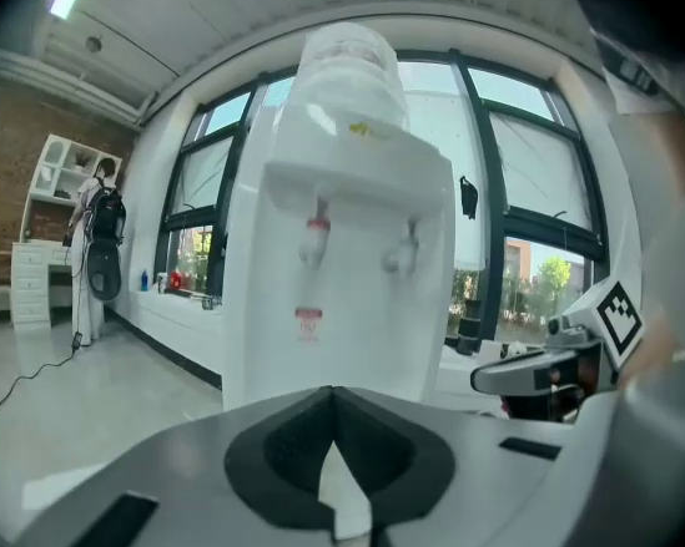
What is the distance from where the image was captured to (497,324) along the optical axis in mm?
746

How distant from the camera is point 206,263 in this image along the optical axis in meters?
1.300

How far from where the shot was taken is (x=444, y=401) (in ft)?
1.790

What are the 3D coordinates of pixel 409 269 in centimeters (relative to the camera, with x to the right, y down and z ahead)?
(9.1, -0.6, 24.9)

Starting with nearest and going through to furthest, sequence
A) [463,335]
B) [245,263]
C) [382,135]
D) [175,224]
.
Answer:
[245,263], [382,135], [463,335], [175,224]

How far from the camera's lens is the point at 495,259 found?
784mm

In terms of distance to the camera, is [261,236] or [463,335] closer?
[261,236]

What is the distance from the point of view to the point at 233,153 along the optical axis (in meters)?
1.218

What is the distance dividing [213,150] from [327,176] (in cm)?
192.7

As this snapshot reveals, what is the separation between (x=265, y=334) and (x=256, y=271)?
73 millimetres

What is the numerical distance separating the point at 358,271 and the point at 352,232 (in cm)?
4.9

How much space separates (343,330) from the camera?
0.230m

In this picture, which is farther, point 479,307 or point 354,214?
point 479,307

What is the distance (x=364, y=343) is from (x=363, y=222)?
0.518 ft

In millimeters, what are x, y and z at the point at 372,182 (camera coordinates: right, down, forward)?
(37, -110, 218)

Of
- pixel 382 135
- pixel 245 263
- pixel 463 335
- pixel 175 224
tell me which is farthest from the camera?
pixel 175 224

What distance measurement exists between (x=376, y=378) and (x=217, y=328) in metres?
0.903

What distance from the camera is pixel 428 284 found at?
25.6cm

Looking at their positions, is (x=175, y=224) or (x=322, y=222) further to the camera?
(x=175, y=224)

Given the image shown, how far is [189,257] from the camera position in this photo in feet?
4.490

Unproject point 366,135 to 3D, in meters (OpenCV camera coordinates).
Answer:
(0.032, -0.178, 0.216)

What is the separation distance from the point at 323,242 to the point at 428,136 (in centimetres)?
125.2

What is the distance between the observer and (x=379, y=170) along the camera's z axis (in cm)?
21.9
